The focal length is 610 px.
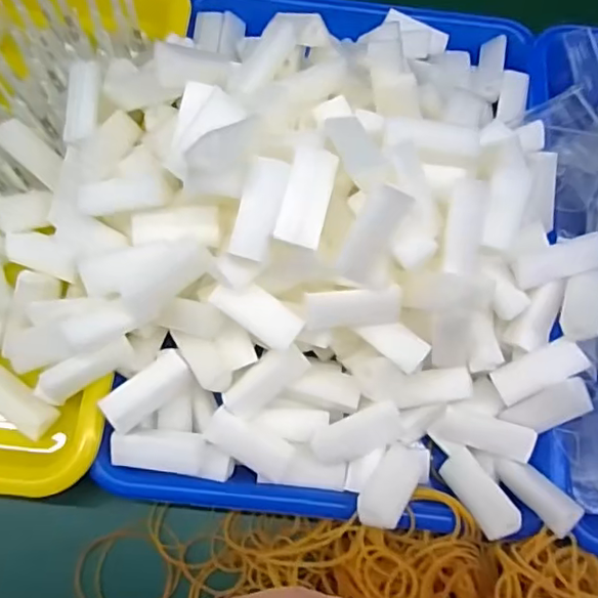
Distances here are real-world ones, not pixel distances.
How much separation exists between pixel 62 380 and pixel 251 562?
0.131 metres

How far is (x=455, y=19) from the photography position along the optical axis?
0.415m

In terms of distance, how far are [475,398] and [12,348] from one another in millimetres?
250

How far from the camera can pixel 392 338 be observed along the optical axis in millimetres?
300

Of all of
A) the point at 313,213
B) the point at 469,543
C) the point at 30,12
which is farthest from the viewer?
the point at 30,12

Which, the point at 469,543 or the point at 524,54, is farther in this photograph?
the point at 524,54

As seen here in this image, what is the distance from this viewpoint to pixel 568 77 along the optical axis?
15.43 inches

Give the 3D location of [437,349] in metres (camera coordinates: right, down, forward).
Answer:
(0.070, 0.026, 0.307)

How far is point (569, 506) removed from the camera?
0.950ft

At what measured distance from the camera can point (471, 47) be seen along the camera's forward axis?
16.30 inches

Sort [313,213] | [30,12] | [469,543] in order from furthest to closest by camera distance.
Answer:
[30,12], [469,543], [313,213]

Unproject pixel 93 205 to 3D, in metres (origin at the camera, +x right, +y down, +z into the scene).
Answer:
(-0.105, -0.048, 0.309)

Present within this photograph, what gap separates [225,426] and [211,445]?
0.046 feet

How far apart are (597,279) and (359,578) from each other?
0.191 metres

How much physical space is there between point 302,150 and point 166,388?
0.448ft

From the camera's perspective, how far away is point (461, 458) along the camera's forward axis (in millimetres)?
317

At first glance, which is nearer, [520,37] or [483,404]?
[483,404]

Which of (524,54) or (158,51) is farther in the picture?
(524,54)

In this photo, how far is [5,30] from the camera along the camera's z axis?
0.403 m

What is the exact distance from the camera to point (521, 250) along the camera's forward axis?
0.317 meters

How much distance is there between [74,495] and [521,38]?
0.397 metres

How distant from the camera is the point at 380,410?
1.007 feet

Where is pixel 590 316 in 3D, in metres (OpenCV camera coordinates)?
(0.146, 0.009, 0.304)
